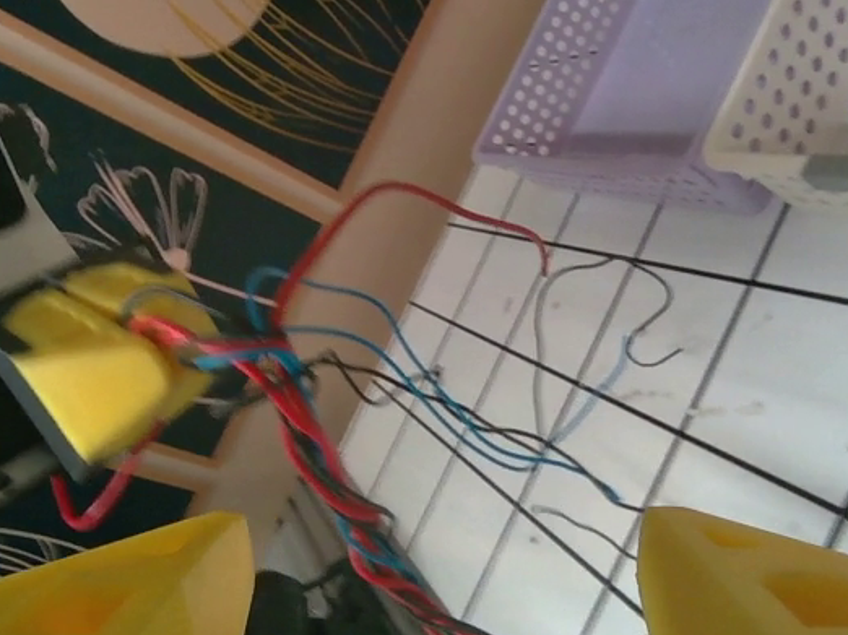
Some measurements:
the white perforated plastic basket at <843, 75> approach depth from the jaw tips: 32 cm
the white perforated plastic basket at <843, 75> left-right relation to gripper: Right
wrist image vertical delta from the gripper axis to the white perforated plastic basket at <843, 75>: 3 cm up
